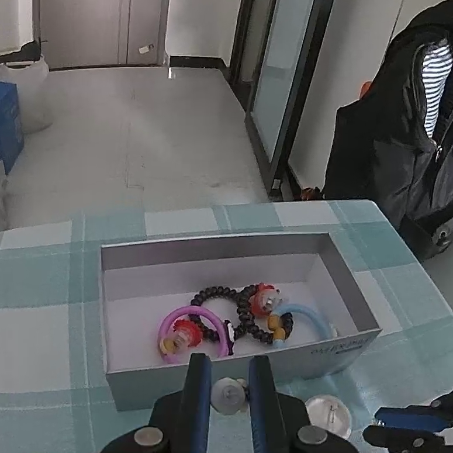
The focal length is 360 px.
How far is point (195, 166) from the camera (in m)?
1.212
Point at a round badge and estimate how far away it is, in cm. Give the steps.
Pixel: (229, 396)
Edge pixels: (229, 377), (229, 415)
Span in the image = 415 - 377 = 38 px
Actual span ~ 1.5 cm
Distance from the camera = focal length * actual span / span in the image = 360 * 1.5 / 38 = 14.2 cm
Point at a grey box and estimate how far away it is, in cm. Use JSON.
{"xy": [228, 246], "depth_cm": 27.0}
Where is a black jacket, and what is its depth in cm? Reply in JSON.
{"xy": [385, 114], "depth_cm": 41.0}
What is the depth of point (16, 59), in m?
0.975
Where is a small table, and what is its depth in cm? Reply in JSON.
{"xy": [35, 290], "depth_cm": 27.4}
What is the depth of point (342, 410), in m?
0.250
